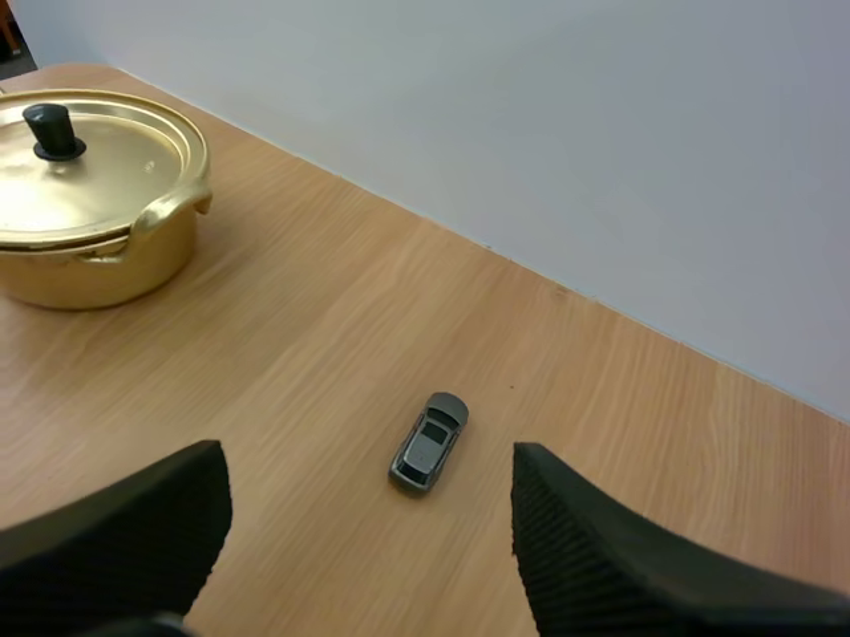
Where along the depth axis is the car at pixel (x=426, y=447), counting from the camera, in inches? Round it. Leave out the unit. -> 11
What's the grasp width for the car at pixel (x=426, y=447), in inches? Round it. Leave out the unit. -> 1
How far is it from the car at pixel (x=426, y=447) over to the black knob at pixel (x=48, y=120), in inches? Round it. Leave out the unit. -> 11
